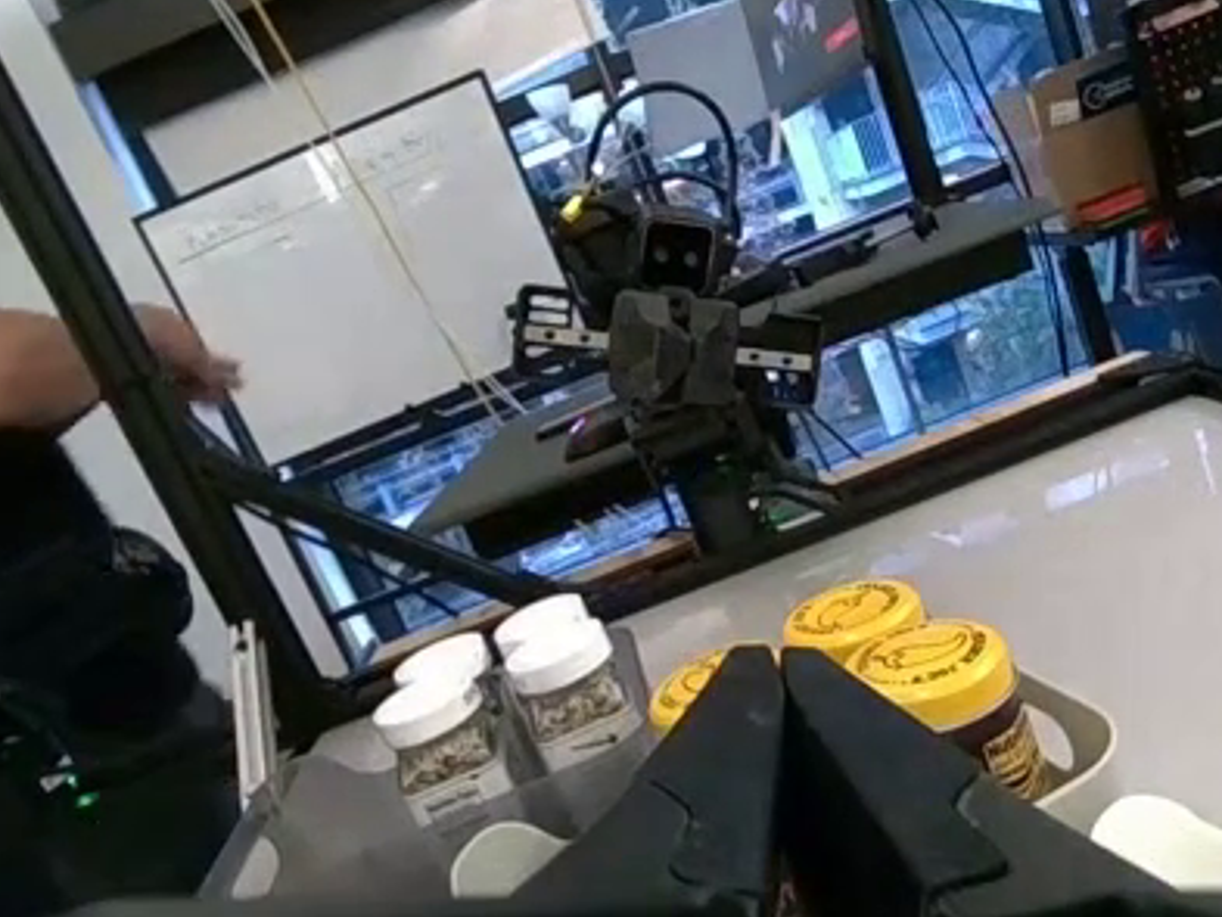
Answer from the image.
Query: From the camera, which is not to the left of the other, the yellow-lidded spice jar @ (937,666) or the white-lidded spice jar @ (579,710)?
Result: The yellow-lidded spice jar
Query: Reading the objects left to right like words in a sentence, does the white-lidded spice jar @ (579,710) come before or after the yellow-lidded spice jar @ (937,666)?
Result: Before
